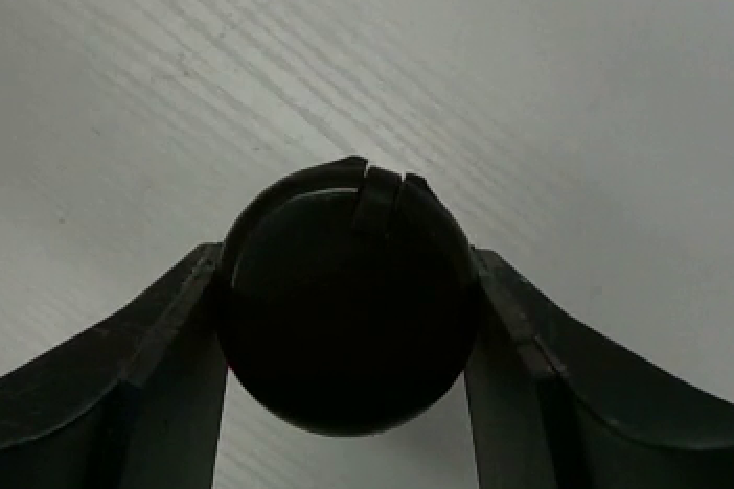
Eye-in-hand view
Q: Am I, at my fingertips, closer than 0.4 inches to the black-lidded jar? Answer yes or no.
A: No
